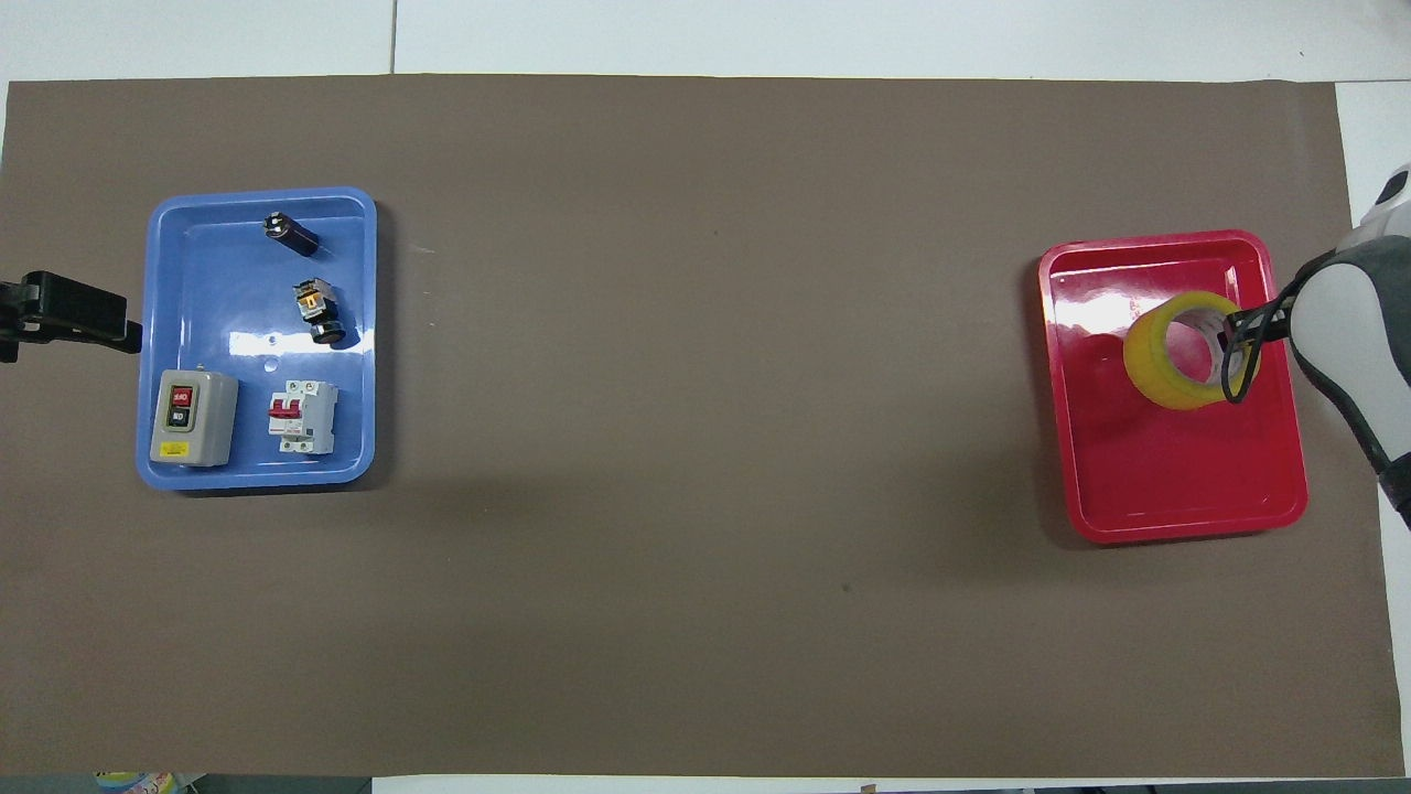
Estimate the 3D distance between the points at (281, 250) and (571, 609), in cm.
52.7
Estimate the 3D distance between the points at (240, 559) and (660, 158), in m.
0.655
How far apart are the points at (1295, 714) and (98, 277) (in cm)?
143.1
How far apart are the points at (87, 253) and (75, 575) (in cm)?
36.9
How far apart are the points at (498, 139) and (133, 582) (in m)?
0.643
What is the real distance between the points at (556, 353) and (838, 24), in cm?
52.1
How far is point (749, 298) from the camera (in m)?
0.873
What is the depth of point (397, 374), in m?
0.854
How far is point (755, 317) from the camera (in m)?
0.872
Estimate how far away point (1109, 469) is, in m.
0.843
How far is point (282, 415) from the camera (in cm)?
78.0
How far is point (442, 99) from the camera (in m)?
0.891
